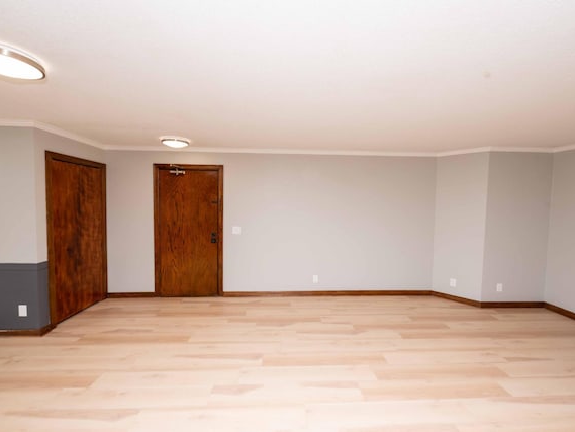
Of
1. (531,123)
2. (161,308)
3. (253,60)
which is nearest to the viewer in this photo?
(253,60)

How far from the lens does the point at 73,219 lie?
12.0ft

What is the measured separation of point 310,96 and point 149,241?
334 cm

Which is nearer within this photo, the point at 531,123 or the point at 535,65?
the point at 535,65

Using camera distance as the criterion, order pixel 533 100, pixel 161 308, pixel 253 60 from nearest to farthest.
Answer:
pixel 253 60
pixel 533 100
pixel 161 308

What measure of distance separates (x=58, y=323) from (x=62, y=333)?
0.32 meters

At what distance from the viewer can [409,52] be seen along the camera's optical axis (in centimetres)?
149

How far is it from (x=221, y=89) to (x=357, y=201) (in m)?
2.98

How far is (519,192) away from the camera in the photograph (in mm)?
4088

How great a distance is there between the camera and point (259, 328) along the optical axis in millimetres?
3403

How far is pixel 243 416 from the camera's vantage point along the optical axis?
6.58ft

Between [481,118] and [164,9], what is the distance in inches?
106

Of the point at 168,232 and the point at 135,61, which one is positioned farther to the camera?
the point at 168,232

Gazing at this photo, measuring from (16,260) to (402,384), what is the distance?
3853 millimetres

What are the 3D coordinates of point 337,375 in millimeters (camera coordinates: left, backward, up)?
(-409, -2464, -1317)

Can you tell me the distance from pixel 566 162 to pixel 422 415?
3.89m

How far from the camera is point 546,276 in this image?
4173 mm

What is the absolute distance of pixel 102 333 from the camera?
10.6 feet

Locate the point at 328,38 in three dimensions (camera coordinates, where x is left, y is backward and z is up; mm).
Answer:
(-192, -1385, 819)

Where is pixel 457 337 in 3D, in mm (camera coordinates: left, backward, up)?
(-1821, -3204, -1301)

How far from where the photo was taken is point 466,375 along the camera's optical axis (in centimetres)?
248

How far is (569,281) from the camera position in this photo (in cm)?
385
